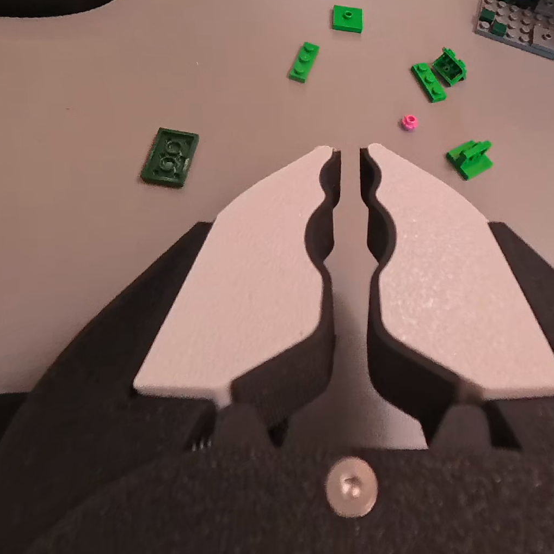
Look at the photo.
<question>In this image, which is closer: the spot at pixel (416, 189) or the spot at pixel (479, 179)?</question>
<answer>The spot at pixel (416, 189)</answer>
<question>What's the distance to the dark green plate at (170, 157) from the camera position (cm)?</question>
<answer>About 18.1 cm</answer>
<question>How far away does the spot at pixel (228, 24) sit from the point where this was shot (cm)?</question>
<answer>About 20.8 cm</answer>
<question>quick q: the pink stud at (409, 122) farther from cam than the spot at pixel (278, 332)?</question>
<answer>Yes</answer>
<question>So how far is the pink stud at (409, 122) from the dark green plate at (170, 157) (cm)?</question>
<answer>About 10.7 cm</answer>
